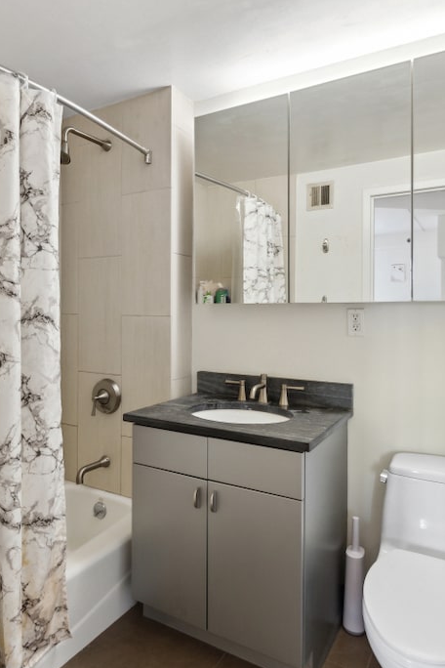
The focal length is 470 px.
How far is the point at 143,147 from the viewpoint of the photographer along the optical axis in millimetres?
2254

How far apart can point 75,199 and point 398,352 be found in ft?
6.04

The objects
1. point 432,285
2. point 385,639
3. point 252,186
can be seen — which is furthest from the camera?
point 252,186

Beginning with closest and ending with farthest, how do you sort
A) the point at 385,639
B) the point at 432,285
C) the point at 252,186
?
the point at 385,639, the point at 432,285, the point at 252,186

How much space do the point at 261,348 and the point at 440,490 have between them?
37.0 inches

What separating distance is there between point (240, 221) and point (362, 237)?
22.9 inches

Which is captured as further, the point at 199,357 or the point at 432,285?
the point at 199,357

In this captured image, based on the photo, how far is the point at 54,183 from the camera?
1.41m

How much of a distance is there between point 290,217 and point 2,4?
1358 millimetres

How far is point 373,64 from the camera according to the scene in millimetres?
1970

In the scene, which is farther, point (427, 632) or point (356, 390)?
point (356, 390)

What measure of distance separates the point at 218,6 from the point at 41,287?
119 centimetres

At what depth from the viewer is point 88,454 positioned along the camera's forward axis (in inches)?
101

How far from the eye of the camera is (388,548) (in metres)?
1.78

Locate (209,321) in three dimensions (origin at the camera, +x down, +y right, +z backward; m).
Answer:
(-0.07, -0.07, -2.40)

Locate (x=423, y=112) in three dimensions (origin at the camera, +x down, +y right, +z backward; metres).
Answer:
(-0.85, 0.77, -1.82)

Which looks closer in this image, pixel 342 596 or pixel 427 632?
pixel 427 632

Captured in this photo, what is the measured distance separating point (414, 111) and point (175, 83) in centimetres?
108

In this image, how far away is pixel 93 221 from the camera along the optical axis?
2490 millimetres

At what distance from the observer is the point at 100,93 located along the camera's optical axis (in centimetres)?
227

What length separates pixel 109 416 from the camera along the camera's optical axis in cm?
249

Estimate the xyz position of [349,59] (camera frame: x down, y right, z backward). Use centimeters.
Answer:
(-118, 54, -200)

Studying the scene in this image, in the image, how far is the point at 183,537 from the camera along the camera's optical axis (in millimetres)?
1804
